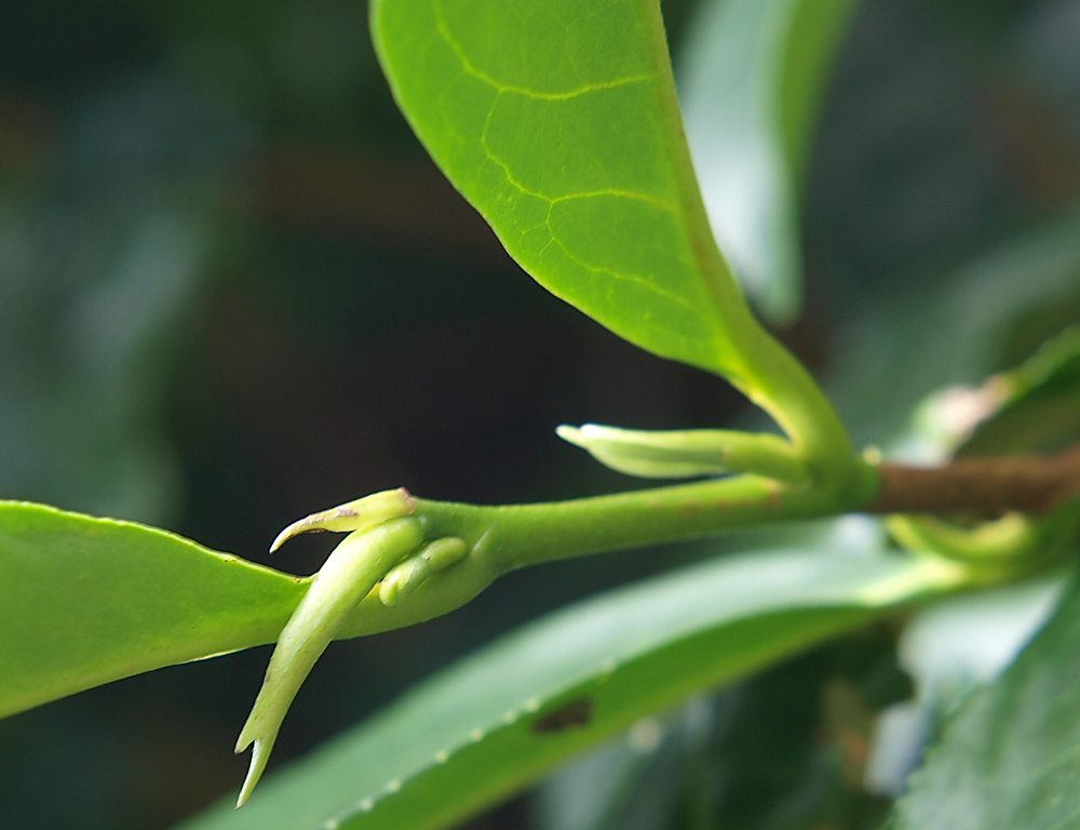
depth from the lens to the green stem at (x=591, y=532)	9.4 cm
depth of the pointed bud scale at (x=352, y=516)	8.7 cm
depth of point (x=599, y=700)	12.5 cm
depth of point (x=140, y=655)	8.5 cm
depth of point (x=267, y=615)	8.7 cm
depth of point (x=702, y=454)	9.9 cm
